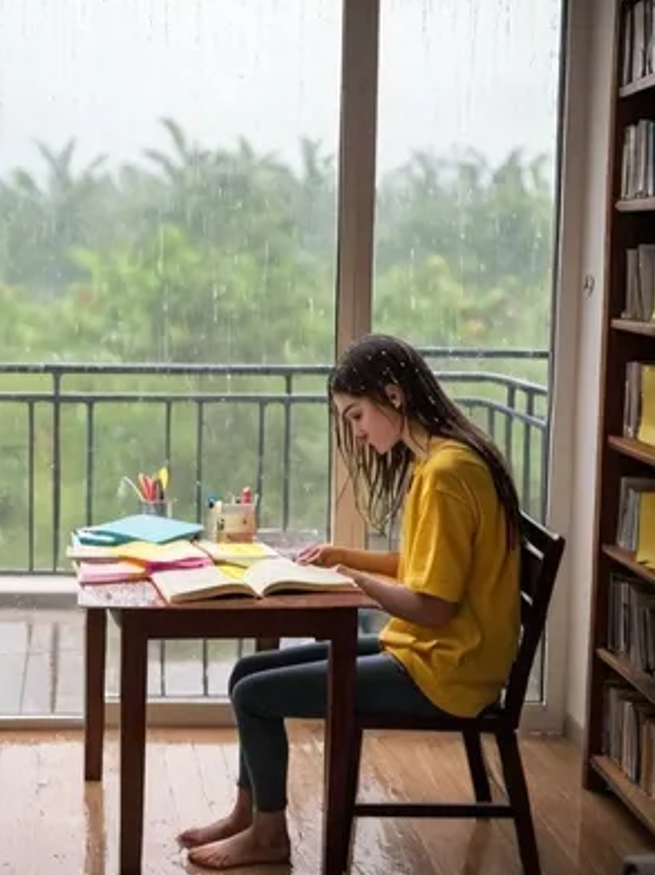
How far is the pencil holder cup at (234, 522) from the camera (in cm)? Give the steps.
Edges: (207, 522), (256, 521)
Real size ~ 11.3 cm
Apparent size = sqrt((256 - 207)**2 + (522 - 521)**2) = 49 px
Focal length ~ 1420 px
Depth = focal length * real size / apparent size = 1420 * 11.3 / 49 = 327.5 cm
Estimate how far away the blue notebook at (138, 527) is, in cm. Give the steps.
Edges: (76, 531), (201, 528)
Real size ~ 28.7 cm
Apparent size = sqrt((201 - 76)**2 + (531 - 528)**2) = 125 px
Depth = focal length * real size / apparent size = 1420 * 28.7 / 125 = 326.0 cm
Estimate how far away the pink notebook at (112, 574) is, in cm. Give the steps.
Edges: (76, 574), (147, 571)
Real size ~ 14.4 cm
Apparent size = sqrt((147 - 76)**2 + (574 - 571)**2) = 71 px
Depth = focal length * real size / apparent size = 1420 * 14.4 / 71 = 288.0 cm
